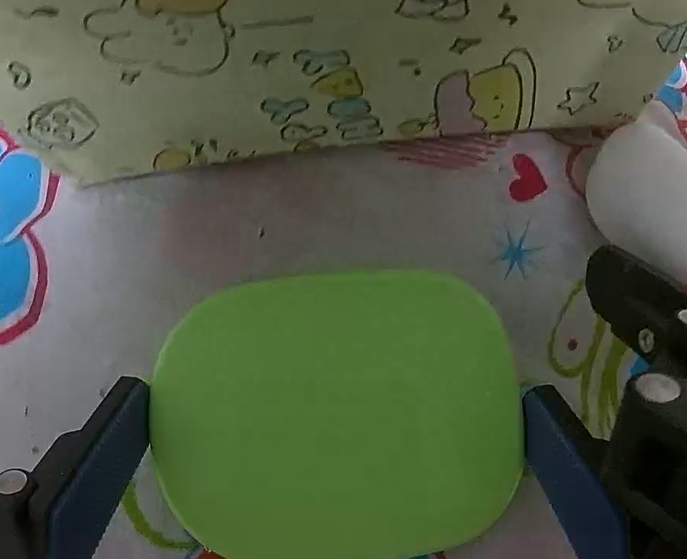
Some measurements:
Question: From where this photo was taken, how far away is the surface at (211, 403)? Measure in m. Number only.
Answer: 0.106

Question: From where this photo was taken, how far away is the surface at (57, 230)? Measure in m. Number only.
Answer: 0.135

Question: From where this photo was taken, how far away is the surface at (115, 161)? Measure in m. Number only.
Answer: 0.124

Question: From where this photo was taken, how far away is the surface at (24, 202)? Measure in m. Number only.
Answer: 0.138

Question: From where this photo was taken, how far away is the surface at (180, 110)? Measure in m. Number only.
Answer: 0.108

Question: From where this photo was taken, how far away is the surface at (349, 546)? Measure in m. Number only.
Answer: 0.099

